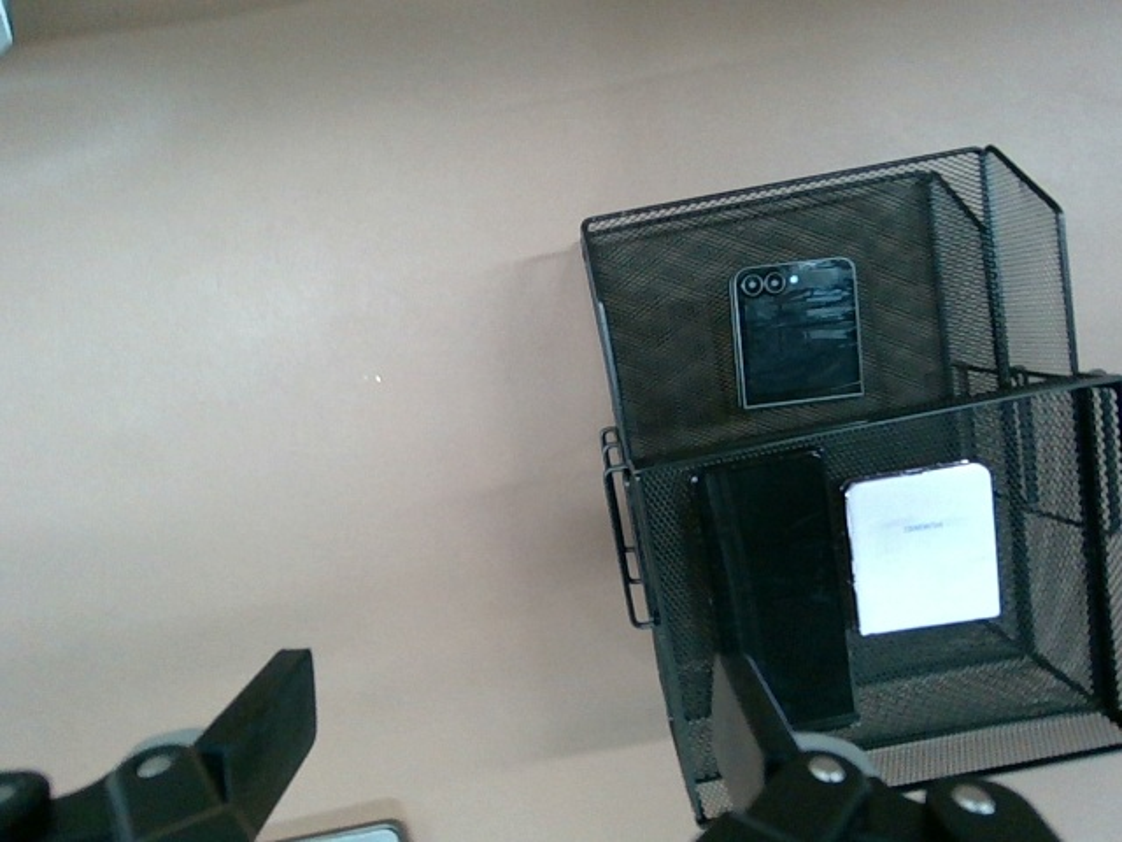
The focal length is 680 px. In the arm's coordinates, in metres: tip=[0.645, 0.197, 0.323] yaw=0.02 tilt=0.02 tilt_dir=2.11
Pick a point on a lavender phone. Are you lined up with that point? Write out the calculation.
Lavender phone: pixel (923, 549)
Where the gripper would land: (551, 463)
Error right in the image ~ 0.198 m
Error up in the image ~ -0.026 m
Image right, in the arm's axes = (cos(yaw), sin(yaw)) = (cos(0.02), sin(0.02)) = (1.000, 0.020)
Image up, in the arm's axes = (-sin(yaw), cos(yaw)) = (-0.020, 1.000)
Move = error right * image right + error up * image up = 0.198 * (1.000, 0.020) + (-0.026) * (-0.020, 1.000) = (0.199, -0.022) m
Target = tip + move = (0.645, 0.197) + (0.199, -0.022) = (0.844, 0.175) m
Distance to move = sqrt(0.199**2 + (-0.022)**2) = 0.200 m
Lined up (within 0.02 m)? 0.200 >= 0.02, so no
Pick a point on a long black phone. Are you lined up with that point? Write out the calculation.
Long black phone: pixel (775, 577)
Where the gripper would land: (551, 463)
Error right in the image ~ 0.121 m
Error up in the image ~ -0.041 m
Image right, in the arm's axes = (cos(yaw), sin(yaw)) = (cos(0.02), sin(0.02)) = (1.000, 0.020)
Image up, in the arm's axes = (-sin(yaw), cos(yaw)) = (-0.020, 1.000)
Move = error right * image right + error up * image up = 0.121 * (1.000, 0.020) + (-0.041) * (-0.020, 1.000) = (0.122, -0.039) m
Target = tip + move = (0.645, 0.197) + (0.122, -0.039) = (0.767, 0.158) m
Distance to move = sqrt(0.122**2 + (-0.039)**2) = 0.128 m
Lined up (within 0.02 m)? 0.128 >= 0.02, so no
